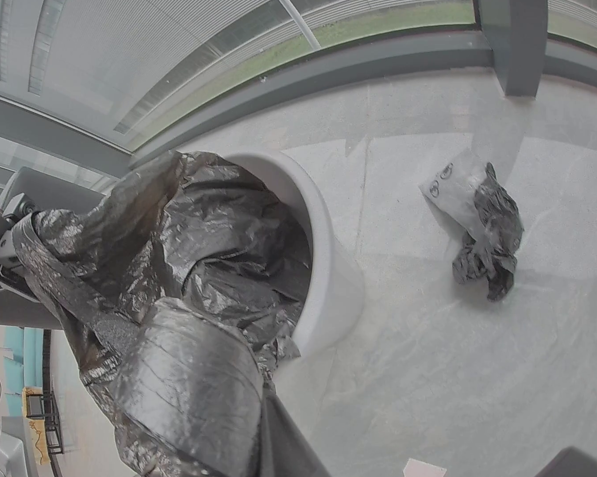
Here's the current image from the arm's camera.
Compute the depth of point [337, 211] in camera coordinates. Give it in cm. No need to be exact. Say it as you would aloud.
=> forty-one centimetres
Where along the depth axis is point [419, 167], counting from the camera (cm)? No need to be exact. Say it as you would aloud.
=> thirty-six centimetres
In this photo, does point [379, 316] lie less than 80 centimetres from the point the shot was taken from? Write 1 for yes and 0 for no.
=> 1
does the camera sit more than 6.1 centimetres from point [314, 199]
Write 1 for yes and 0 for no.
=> 1
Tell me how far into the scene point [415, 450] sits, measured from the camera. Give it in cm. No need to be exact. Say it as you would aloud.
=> twenty-three centimetres
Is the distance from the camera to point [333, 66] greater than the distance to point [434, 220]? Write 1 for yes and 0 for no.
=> 1
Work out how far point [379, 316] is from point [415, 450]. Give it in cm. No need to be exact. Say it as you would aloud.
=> twenty-one centimetres
